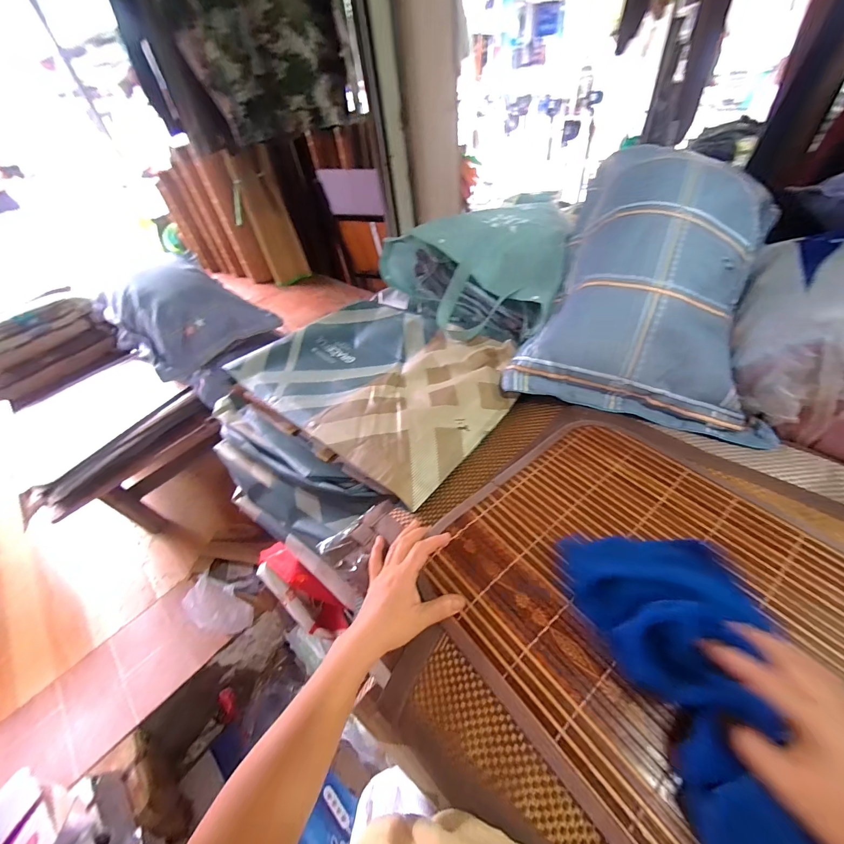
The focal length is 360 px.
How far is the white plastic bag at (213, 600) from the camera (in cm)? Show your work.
Opposite edges: (198, 578), (248, 628)
True size ~ 21.2 cm
Size in the image = sqrt((248 - 198)**2 + (628 - 578)**2) = 71 px
Depth = focal length * true size / size in the image = 360 * 21.2 / 71 = 107.5 cm
